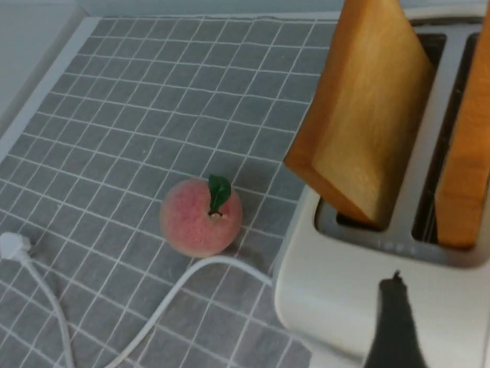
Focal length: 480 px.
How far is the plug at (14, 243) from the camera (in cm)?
58.7
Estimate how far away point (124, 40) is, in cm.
78.9
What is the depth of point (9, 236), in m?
0.60
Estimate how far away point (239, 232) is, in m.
0.49
